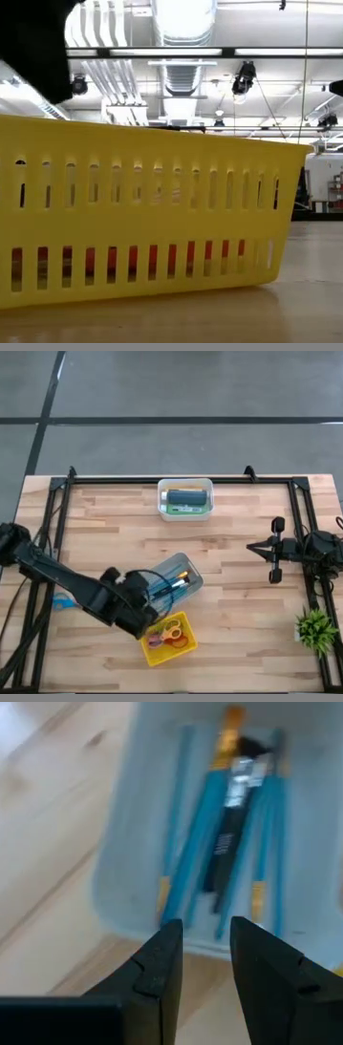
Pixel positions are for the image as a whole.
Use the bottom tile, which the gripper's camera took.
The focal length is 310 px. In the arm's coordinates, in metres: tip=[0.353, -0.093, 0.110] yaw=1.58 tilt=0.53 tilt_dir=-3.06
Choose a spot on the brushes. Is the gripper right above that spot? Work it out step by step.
Brushes: at (228, 836)
Where the gripper would land: (199, 932)
Error right in the image ≈ 0.022 m
Error up in the image ≈ 0.071 m
Image right, in the arm's axes = (cos(yaw), sin(yaw)) = (cos(1.58), sin(1.58)) = (-0.009, 1.000)
Image up, in the arm's axes = (-sin(yaw), cos(yaw)) = (-1.000, -0.009)
Move = error right × image right + error up × image up = 0.022 × (-0.009, 1.000) + 0.071 × (-1.000, -0.009) = (-0.071, 0.021) m
New position = tip + move = (0.353, -0.093) + (-0.071, 0.021) = (0.282, -0.072) m
Length of the move = √((-0.071)² + 0.021²) = 0.074 m
Lined up (within 0.02 m)? 0.074 ≥ 0.02, so no
